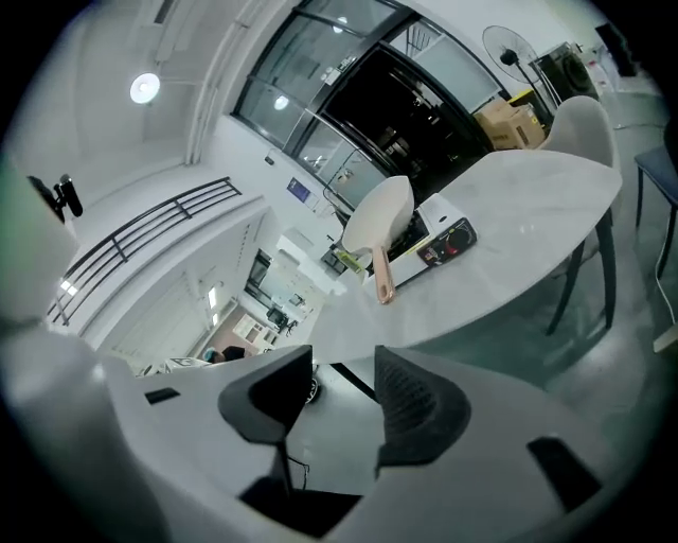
**Question:** Of the two, the spot at pixel (345,415) and the spot at pixel (219,173), which one is farther back? Tell me briefly.
**Answer:** Farther: the spot at pixel (219,173)

**Question:** please estimate depth for the spot at pixel (278,260)
In metres, please. Tell me briefly.
**Answer:** Close to 3.55 m.

**Question:** which of the spot at pixel (479,290) and the spot at pixel (211,268) does the camera see from farther away
Tell me briefly.
**Answer:** That would be the spot at pixel (211,268).

**Question:** How much distance separates the camera from the spot at pixel (403,333)? In metres, please. Tell me briefly.
**Answer:** Estimated at 0.34 m.

**Question:** How far apart, point to point, are the spot at pixel (345,415) and the spot at pixel (278,260)? In metres, please. Tell me briefly.
**Answer:** My estimate is 3.24 m.

**Question:** How far away does the spot at pixel (342,133) sit from the point where this was shot? In metres, please. Tell me briefly.
**Answer:** 2.19 m.

**Question:** I need the actual distance from the spot at pixel (479,290) to the spot at pixel (403,333), not the on-screen one. In metres, please. Tell me briefly.
**Answer:** My estimate is 0.19 m.

**Question:** What's the distance between the spot at pixel (219,173) and the spot at pixel (342,133)? In metres, please. Tell me briefly.
**Answer:** Just about 3.00 m.

